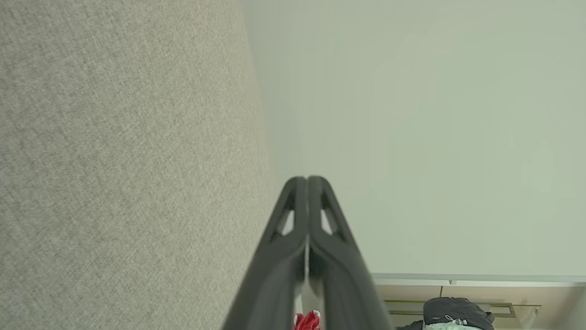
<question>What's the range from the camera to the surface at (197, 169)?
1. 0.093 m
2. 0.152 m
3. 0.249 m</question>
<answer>3</answer>
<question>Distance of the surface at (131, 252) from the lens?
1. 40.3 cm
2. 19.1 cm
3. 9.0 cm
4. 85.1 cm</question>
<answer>2</answer>
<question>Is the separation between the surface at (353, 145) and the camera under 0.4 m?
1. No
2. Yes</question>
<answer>1</answer>
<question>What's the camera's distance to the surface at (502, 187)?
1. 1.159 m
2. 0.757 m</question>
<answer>2</answer>
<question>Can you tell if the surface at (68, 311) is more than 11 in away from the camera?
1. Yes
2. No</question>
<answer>2</answer>
